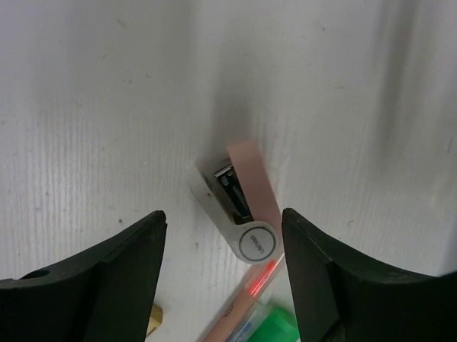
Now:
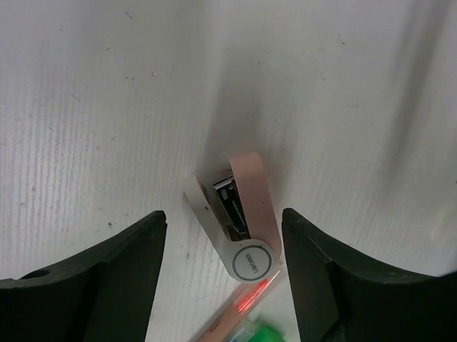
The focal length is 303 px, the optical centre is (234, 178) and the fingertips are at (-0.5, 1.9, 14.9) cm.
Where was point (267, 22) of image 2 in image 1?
[250, 16]
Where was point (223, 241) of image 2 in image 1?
[227, 225]
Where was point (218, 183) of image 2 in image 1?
[218, 171]
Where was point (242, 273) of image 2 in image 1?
[249, 254]
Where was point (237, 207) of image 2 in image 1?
[237, 192]
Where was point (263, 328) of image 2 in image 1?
[276, 310]
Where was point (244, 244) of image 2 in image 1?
[248, 226]
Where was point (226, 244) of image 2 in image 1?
[231, 227]
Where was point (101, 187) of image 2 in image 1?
[109, 187]
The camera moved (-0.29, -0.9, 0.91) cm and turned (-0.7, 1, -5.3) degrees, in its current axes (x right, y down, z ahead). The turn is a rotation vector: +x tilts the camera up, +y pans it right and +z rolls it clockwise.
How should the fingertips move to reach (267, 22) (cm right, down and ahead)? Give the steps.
Same point in image 1: (250, 16)
Lens distortion: small
With the camera's turn undone = (250, 16) rotated by (0.7, -1, 5.3) degrees = (260, 13)
Disparity in y = 13 − 22 = -9 px, too small to triangulate
Depth ≈ 15.2 cm
Right of the camera = (x − centre x) × depth ÷ focal length = (267 − 234) × 15.2 ÷ 303 = 1.7 cm
Down from the camera = (y − centre y) × depth ÷ focal length = (22 − 178) × 15.2 ÷ 303 = -7.8 cm
Offset = (right, down, depth) − fingertips = (1.7, -7.8, 15.2) − (-0.5, 1.9, 14.9) = (2.2, -9.7, 0.3) cm
If I closed now, would that point be between the fingertips? no
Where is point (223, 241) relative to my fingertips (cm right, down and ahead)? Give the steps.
Same point in image 1: (227, 225)
Lens distortion: small
With the camera's turn undone = (227, 225) rotated by (0.7, -1, 5.3) degrees = (218, 220)
Disparity in y = 220 − 241 = -21 px
Pixels from centre = 220 − 178 = 42 px
Depth = (focal length × move down − pixels from centre × move ahead) ÷ disparity = (303 × (-0.9) − 42 × 0.91) ÷ (-21) = (-272.7 − 38.22) ÷ (-21) = -310.92 ÷ (-21) = 14.8 cm
Right of the camera = (x − centre x) × depth ÷ focal length = (223 − 234) × 14.8 ÷ 303 = -0.5 cm
Down from the camera = (y − centre y) × depth ÷ focal length = (241 − 178) × 14.8 ÷ 303 = 3.1 cm
Offset = (right, down, depth) − fingertips = (-0.5, 3.1, 14.8) − (-0.5, 1.9, 14.9) = (0.0, 1.2, -0.1) cm
If I closed now, would that point be between the fingertips? yes
